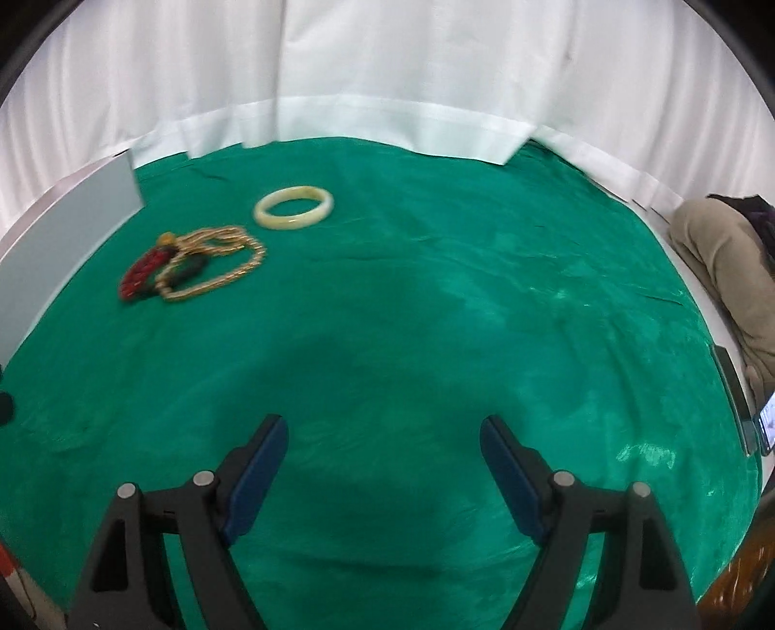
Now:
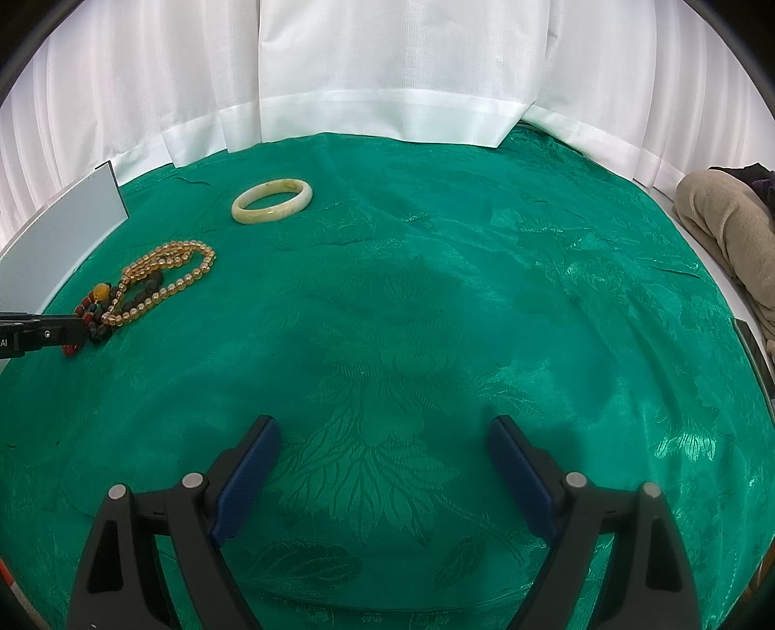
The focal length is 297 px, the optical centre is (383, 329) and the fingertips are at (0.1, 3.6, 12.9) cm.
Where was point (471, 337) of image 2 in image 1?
[470, 352]
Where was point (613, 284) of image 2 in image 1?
[596, 309]
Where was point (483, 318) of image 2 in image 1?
[480, 336]
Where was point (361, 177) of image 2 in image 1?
[379, 191]
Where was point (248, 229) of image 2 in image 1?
[271, 235]
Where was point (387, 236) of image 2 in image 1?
[403, 255]
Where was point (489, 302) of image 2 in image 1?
[486, 321]
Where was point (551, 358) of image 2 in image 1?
[534, 372]
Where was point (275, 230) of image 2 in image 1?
[298, 239]
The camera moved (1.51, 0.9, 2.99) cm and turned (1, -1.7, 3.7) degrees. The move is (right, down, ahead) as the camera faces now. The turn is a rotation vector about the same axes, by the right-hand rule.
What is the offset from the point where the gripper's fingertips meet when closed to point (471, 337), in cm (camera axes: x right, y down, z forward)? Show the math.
In image 1: (470, 352)
Lens distortion: too large to triangulate
Depth by eye: about 14.4 cm
Right of the camera = (x - centre x) * depth / focal length = (471 - 383) * 14.4 / 297 = 4.3 cm
Down from the camera = (y - centre y) * depth / focal length = (337 - 329) * 14.4 / 297 = 0.4 cm
From the fingertips = (right, down, depth) - fingertips = (4.3, 0.4, 14.4) - (0.1, 3.6, 12.9) = (4.2, -3.2, 1.5) cm
If I closed now, would that point be between the fingertips? no
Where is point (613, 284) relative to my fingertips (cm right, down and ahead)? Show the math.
In image 1: (596, 309)
Lens distortion: too large to triangulate
Depth by eye: about 17.6 cm
Right of the camera: about 17.7 cm
Down from the camera: about -3.5 cm
From the fingertips = (right, down, depth) - fingertips = (17.7, -3.5, 17.6) - (0.1, 3.6, 12.9) = (17.6, -7.1, 4.7) cm
If I closed now, would that point be between the fingertips? no
